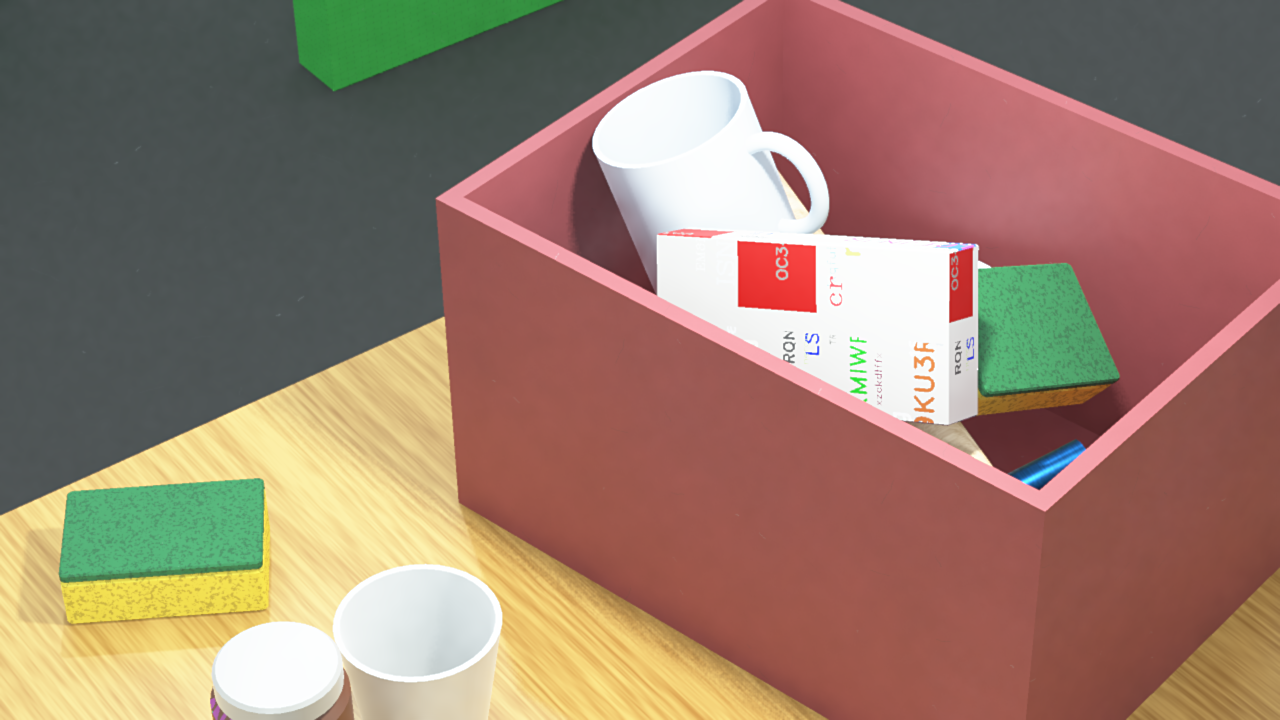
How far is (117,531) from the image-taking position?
1.638 m

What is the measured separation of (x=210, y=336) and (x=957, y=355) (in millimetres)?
1783

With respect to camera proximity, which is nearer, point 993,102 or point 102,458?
point 993,102

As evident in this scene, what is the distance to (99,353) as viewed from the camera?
123.53 inches

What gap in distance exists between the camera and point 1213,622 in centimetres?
160.6

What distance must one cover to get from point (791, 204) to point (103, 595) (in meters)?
0.453

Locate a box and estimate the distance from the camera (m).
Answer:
(841, 310), 1.513 m

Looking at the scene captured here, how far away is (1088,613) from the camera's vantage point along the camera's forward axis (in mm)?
1458

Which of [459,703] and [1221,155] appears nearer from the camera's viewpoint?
[459,703]

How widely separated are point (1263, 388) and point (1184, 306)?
13.4 cm

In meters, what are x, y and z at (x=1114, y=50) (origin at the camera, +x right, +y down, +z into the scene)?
(0.586, -0.382, 3.576)

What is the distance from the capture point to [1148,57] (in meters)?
3.562

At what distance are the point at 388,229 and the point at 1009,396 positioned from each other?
6.012 ft

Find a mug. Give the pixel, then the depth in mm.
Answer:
(705,174), 1579 mm

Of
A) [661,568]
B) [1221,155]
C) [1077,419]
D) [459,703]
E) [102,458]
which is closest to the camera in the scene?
[459,703]

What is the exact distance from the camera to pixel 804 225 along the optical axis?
63.45 inches

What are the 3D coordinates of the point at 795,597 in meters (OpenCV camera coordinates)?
(0.082, 0.126, 1.531)

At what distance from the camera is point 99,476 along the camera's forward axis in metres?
1.734

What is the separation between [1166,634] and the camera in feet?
5.106
